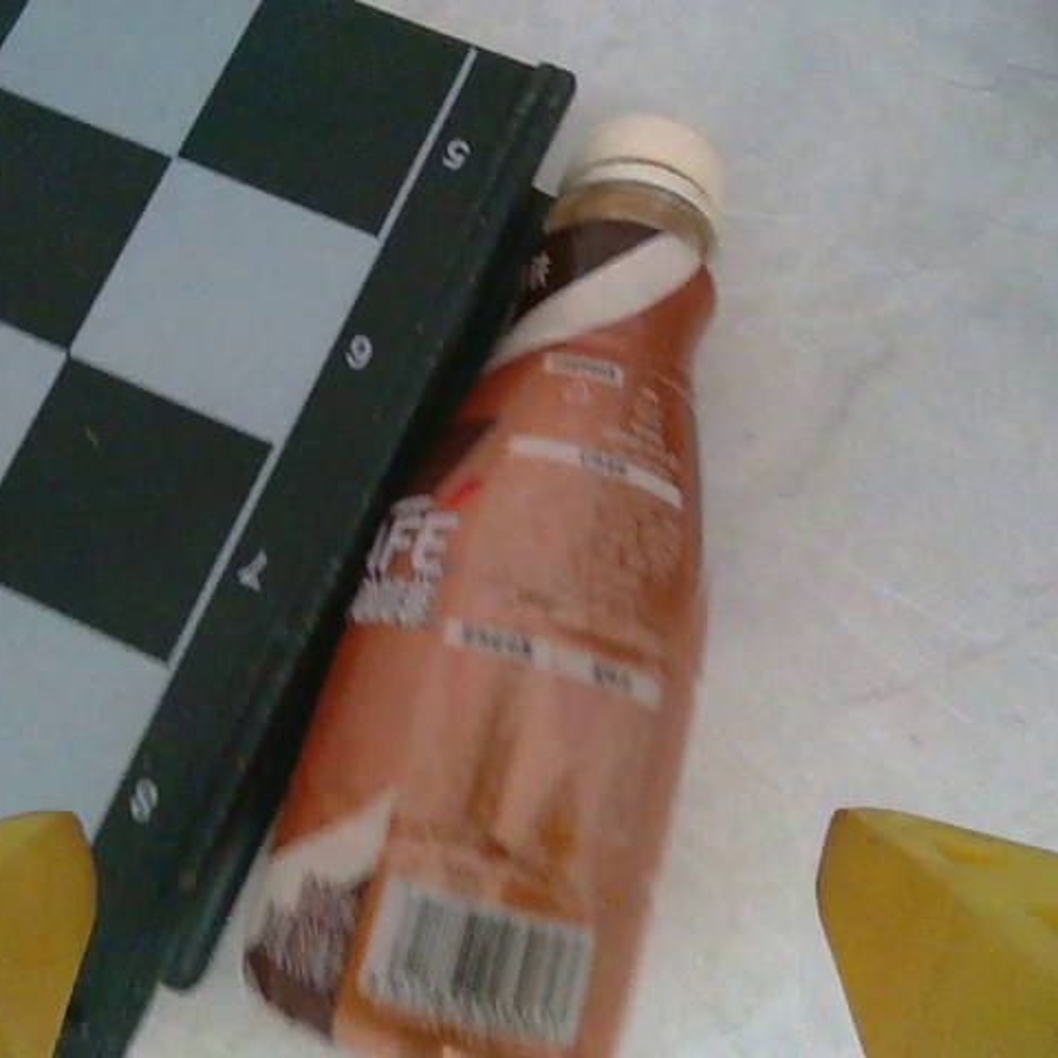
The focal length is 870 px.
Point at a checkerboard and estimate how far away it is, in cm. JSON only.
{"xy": [120, 274], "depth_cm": 14.7}
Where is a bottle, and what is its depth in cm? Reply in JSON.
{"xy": [472, 825], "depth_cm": 11.2}
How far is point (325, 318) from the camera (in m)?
0.14
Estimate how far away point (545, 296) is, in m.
0.15
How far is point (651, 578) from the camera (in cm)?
12.7
